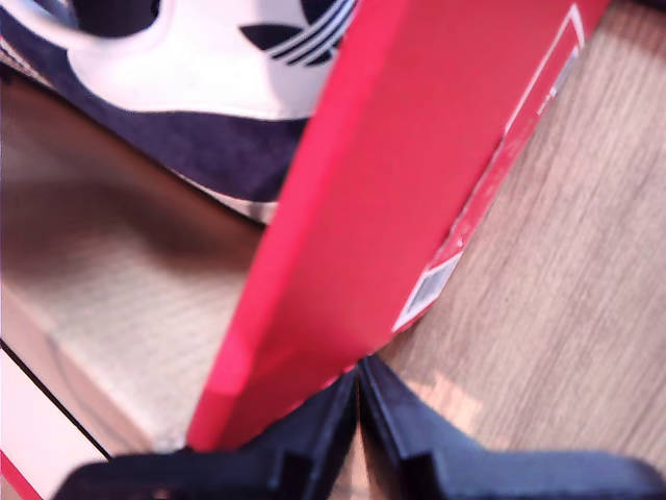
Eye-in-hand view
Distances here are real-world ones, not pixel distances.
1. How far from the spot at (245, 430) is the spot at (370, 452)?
3.8 centimetres
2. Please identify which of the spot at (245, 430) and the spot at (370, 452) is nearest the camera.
The spot at (245, 430)
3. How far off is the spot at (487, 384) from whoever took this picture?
17.1 centimetres
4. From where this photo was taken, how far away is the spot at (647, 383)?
14.6 centimetres
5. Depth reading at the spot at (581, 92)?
14.5 centimetres
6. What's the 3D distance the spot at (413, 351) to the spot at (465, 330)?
2.3 centimetres
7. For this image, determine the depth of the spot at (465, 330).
17.3 centimetres
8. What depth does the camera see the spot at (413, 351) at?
18.5 centimetres
